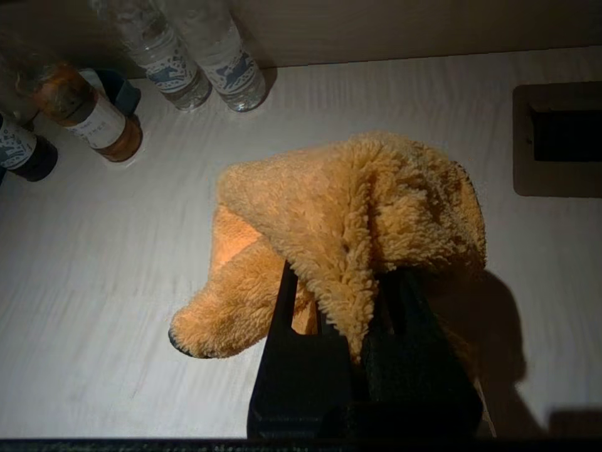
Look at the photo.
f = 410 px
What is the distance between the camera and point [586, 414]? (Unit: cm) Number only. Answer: 32.3
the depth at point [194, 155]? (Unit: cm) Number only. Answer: 54.6
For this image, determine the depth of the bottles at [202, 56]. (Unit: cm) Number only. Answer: 45.7
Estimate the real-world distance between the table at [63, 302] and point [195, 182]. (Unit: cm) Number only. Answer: 22.9
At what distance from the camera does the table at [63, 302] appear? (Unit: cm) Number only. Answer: 52.4
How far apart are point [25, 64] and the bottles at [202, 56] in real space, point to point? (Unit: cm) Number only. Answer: 18.8
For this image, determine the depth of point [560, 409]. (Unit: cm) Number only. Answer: 32.9
